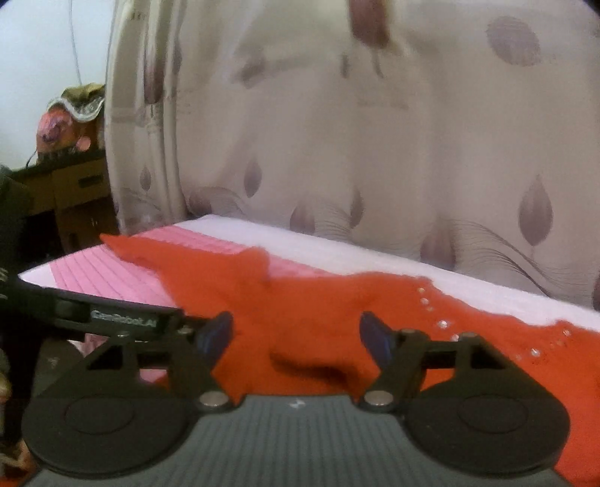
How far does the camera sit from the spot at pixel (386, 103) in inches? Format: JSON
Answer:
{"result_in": 14.2}
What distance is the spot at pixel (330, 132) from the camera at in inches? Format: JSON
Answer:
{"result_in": 17.3}
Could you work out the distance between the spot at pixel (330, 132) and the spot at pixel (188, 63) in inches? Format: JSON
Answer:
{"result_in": 17.3}
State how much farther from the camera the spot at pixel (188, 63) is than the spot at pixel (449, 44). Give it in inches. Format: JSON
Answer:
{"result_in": 10.8}
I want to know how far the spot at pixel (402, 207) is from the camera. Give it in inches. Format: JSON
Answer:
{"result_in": 15.8}
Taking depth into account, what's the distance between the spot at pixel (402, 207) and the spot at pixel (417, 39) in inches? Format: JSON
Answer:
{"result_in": 10.3}
